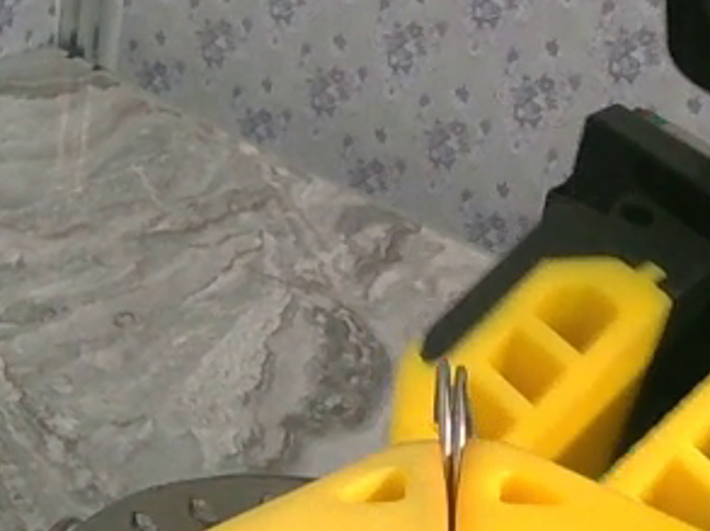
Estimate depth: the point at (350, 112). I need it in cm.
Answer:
81.9cm
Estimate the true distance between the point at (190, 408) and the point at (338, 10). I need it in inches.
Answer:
15.3in
